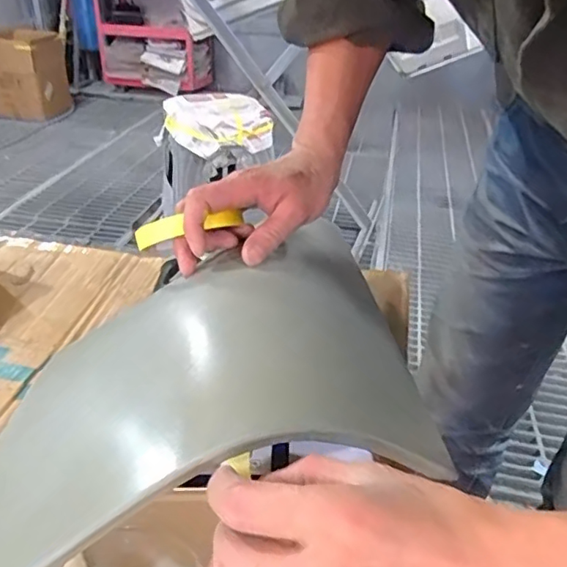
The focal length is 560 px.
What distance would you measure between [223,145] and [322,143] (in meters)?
1.22

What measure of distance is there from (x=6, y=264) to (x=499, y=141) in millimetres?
570

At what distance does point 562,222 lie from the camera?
52.1 centimetres

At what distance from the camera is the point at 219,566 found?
0.22 m

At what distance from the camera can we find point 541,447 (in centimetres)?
127.4

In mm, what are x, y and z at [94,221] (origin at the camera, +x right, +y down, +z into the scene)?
(-686, -224, 2040)

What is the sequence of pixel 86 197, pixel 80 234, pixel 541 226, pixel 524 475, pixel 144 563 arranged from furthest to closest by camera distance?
1. pixel 86 197
2. pixel 80 234
3. pixel 524 475
4. pixel 541 226
5. pixel 144 563

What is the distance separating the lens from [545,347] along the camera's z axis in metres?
0.66

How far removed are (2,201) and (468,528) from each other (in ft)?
7.43

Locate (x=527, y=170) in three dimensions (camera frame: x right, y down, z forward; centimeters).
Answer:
(23.3, -10.8, 54.6)

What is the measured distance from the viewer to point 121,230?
6.651ft

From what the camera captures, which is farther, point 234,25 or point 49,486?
point 234,25

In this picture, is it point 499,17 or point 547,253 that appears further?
point 547,253

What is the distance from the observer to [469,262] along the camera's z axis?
0.63 meters

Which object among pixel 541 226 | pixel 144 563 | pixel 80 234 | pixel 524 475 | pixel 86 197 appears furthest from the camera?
pixel 86 197

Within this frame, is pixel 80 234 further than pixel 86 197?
No

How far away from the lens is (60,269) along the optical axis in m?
0.67

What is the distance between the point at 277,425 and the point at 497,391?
0.41 m

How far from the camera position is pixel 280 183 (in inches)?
16.86

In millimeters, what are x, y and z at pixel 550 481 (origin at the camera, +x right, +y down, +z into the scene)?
(314, 233, 659)

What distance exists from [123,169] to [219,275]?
88.54 inches

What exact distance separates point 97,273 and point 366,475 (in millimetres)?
499

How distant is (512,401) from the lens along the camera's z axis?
0.68m
